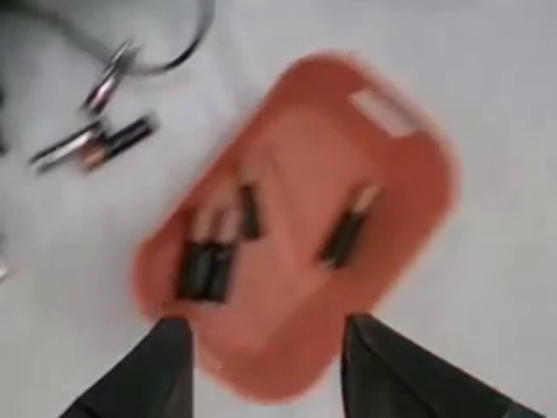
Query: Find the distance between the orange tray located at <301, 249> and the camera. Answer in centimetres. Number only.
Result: 37.1
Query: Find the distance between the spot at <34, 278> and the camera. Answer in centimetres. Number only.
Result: 34.1
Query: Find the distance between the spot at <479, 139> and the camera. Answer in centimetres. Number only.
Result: 40.5
